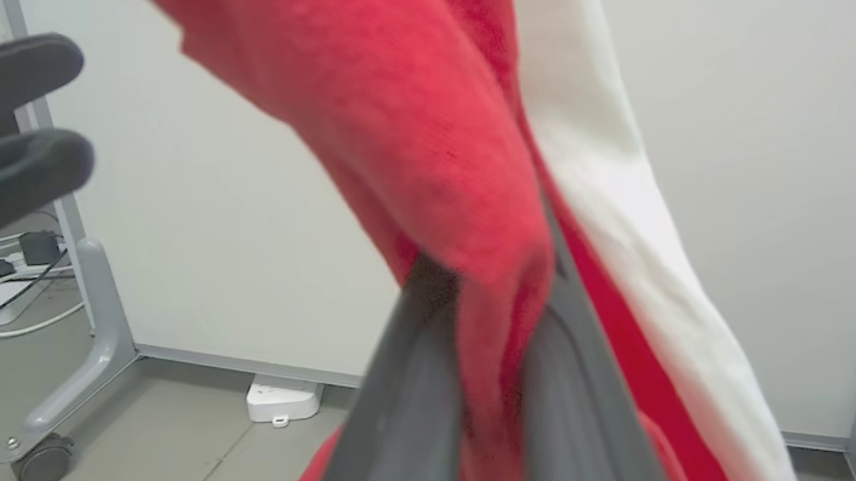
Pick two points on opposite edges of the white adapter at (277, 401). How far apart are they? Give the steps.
True size ≈ 9.8 cm
Edge pixels: (246, 398), (318, 407)
Apparent size = √((318 - 246)² + (407 - 398)²) = 73 px
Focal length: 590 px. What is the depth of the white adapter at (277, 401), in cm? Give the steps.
Depth = focal length × true size / apparent size = 590 × 9.8 / 73 = 79.2 cm
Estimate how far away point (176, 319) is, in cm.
80.0
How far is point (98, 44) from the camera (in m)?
0.663
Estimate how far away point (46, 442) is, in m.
0.703
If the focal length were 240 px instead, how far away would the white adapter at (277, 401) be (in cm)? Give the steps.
Depth = focal length × true size / apparent size = 240 × 9.8 / 73 = 32.2 cm
